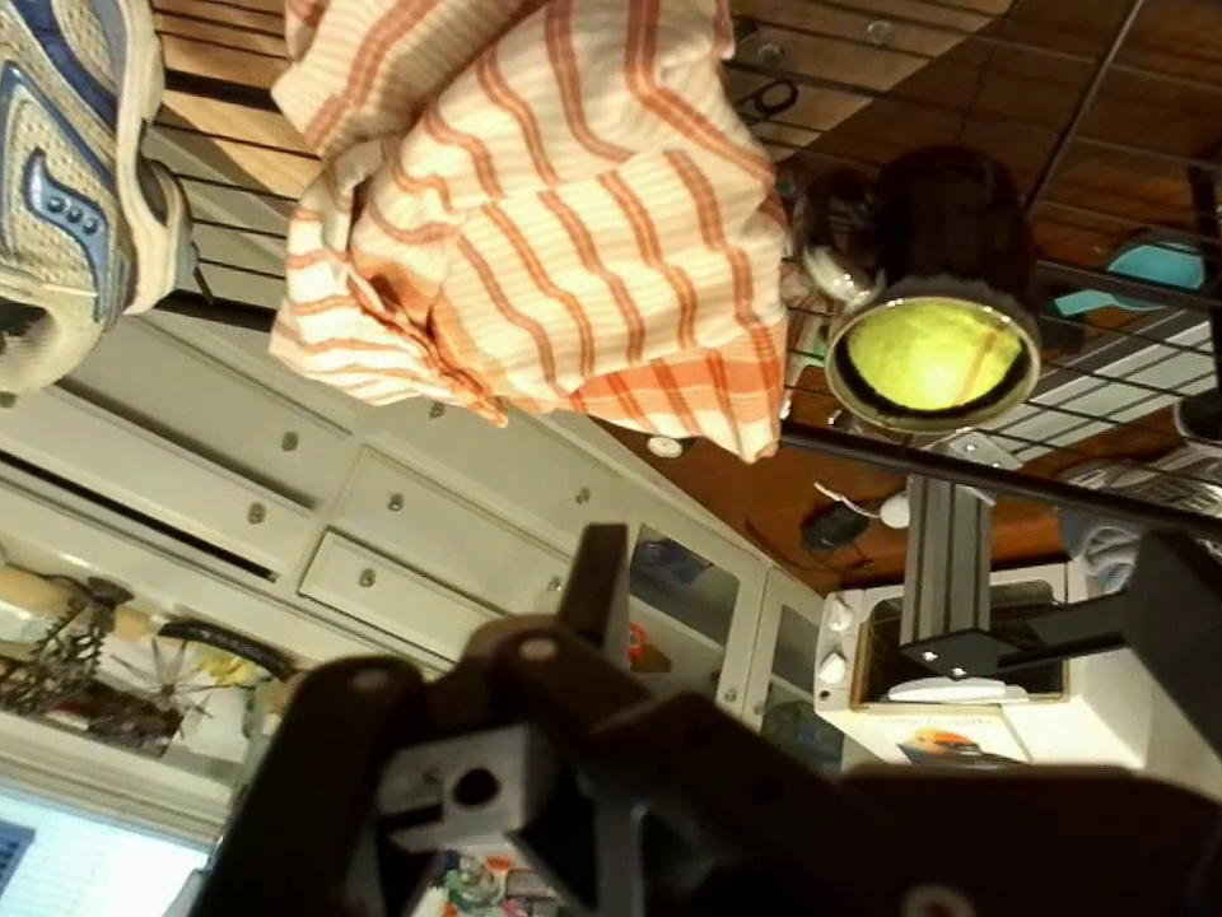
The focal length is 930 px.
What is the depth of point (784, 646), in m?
2.842
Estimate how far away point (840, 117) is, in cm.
70.3
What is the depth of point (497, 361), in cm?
49.2
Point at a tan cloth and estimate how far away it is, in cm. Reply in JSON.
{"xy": [541, 227], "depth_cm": 39.7}
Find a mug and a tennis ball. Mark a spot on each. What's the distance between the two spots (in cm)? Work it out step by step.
Mug: pixel (914, 246), depth: about 31.6 cm
Tennis ball: pixel (931, 352), depth: about 32.1 cm
Offset in the image plane: about 3.6 cm
Depth offset = 32.1 - 31.6 = 0.5 cm
Straight-line distance = sqrt(offset in the image plane^2 + depth offset^2) = sqrt(3.6^2 + 0.5^2) = 3.6 cm
